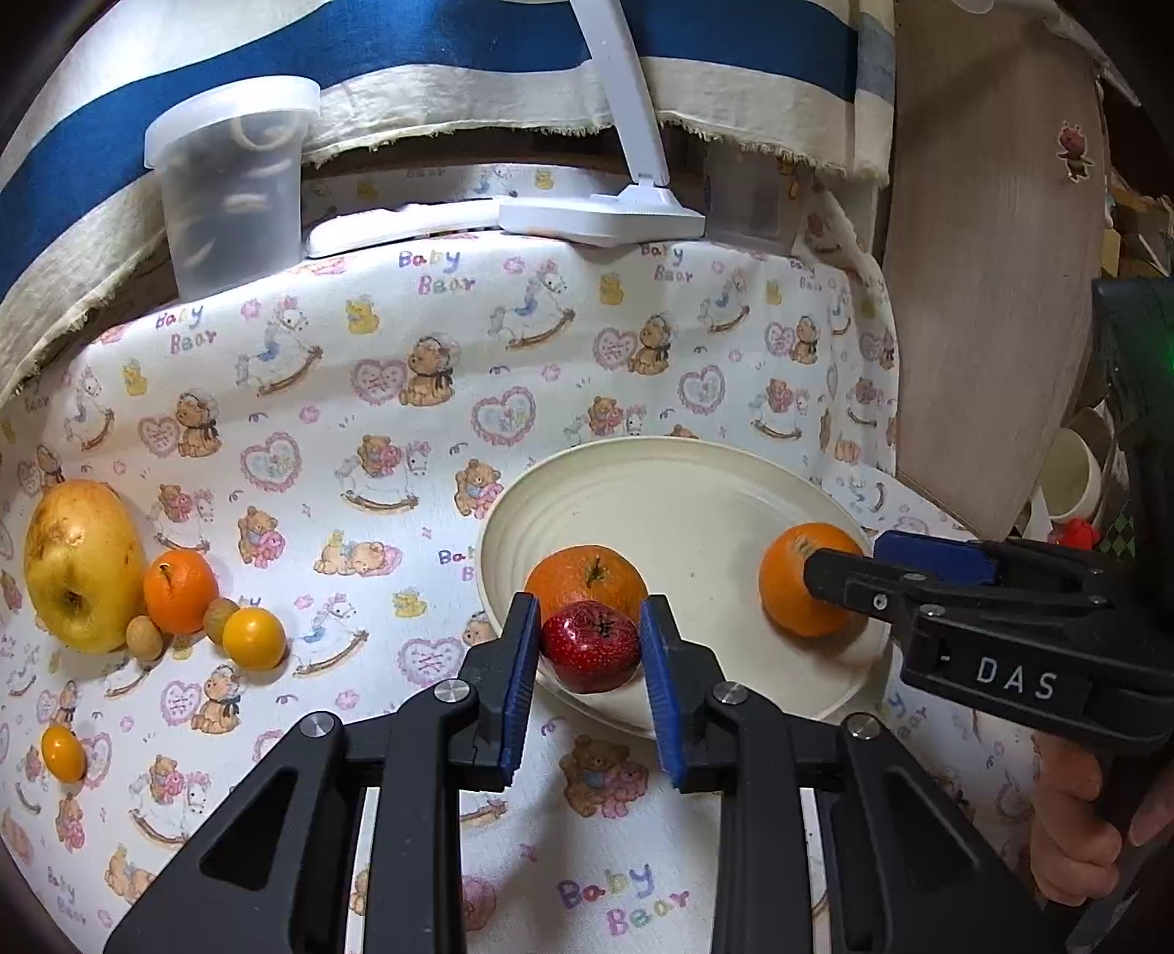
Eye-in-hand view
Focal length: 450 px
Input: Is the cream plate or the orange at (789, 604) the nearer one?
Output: The orange, I think.
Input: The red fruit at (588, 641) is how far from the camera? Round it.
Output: I'd estimate 11 cm.
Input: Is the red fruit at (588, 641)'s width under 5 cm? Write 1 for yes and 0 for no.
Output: 1
